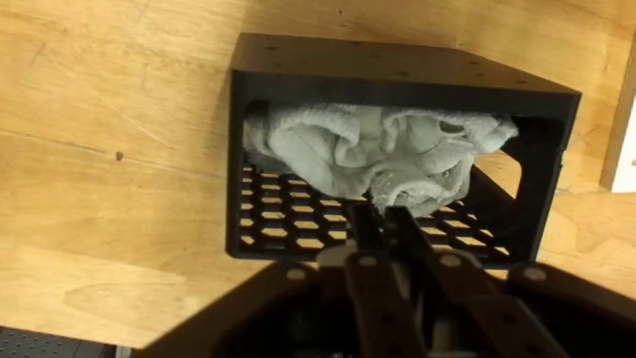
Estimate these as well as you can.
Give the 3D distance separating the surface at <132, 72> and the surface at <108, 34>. 25 mm
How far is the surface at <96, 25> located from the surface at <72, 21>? 13 mm
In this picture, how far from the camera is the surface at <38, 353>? 1032 mm
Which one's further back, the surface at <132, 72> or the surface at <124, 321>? the surface at <124, 321>
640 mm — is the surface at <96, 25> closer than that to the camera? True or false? true
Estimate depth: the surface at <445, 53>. 293 mm
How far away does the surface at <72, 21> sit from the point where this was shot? 288 mm
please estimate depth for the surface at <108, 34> 293 mm
